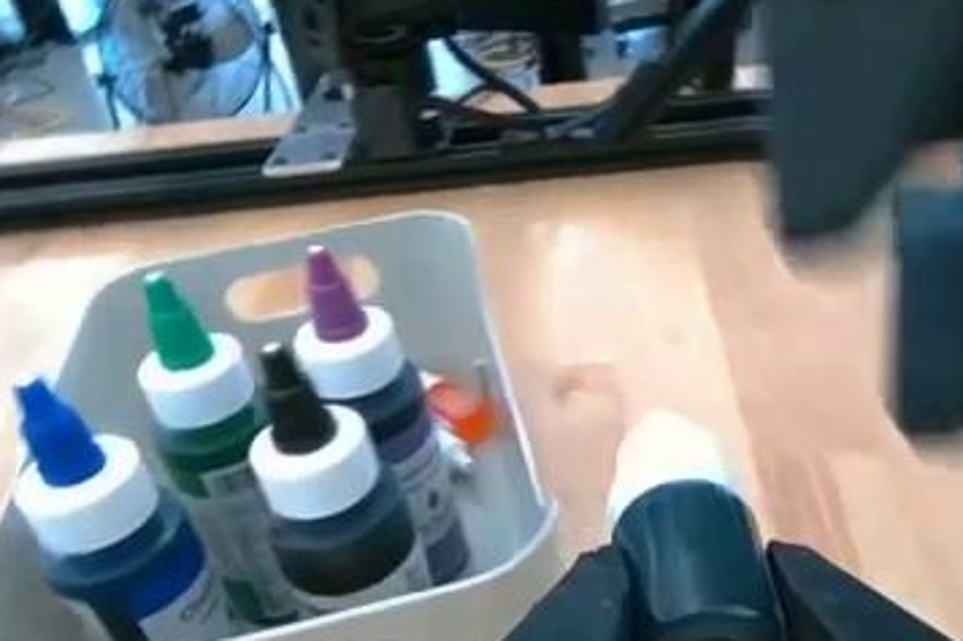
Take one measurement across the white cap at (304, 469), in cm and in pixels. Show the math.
Real span ≈ 2.6 cm
Opposite edges: (261, 485), (371, 447)
Apparent span = √((371 - 261)² + (485 - 447)²) = 116 px
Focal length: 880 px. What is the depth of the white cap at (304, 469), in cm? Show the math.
Depth = focal length × real span / apparent span = 880 × 2.6 / 116 = 19.7 cm
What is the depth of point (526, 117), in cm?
55.1
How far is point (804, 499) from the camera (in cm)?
31.7
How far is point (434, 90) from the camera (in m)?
0.557
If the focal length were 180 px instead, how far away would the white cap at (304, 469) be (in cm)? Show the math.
Depth = focal length × real span / apparent span = 180 × 2.6 / 116 = 4.0 cm
